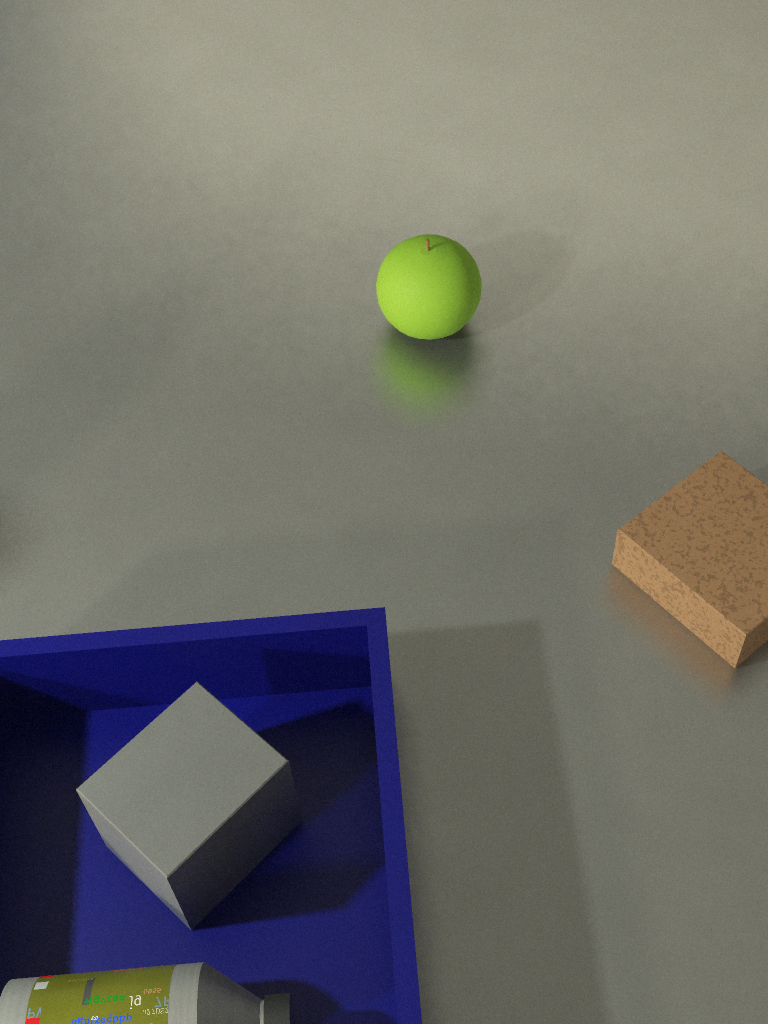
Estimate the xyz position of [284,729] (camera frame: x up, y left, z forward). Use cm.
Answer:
(-13.4, 6.1, 80.2)

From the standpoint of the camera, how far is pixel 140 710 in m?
0.814

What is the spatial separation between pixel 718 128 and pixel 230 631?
67.0 cm

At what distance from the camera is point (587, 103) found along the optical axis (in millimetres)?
1165

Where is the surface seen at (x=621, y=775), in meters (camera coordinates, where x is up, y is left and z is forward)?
(-0.157, -0.141, 0.777)

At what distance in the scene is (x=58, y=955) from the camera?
0.724 m

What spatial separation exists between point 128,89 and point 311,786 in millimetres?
727

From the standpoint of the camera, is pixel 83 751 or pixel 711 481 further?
pixel 711 481

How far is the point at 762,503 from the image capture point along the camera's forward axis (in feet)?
2.767

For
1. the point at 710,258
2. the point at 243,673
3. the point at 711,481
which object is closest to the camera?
the point at 243,673

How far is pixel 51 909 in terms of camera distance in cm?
74.0

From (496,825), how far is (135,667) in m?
0.233

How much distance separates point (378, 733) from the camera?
71.8 cm

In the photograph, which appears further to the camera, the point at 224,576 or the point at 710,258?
the point at 710,258

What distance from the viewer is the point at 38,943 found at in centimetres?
72.9

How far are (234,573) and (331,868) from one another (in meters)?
0.220

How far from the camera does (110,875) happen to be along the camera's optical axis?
2.463ft

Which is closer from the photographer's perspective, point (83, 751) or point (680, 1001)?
point (680, 1001)

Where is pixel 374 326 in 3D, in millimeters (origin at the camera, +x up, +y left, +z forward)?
(144, 7, 1010)

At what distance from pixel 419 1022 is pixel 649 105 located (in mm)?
837

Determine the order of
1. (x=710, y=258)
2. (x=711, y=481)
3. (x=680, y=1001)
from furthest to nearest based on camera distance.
(x=710, y=258)
(x=711, y=481)
(x=680, y=1001)

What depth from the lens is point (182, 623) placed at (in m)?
0.855

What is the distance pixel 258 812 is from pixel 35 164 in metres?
0.684
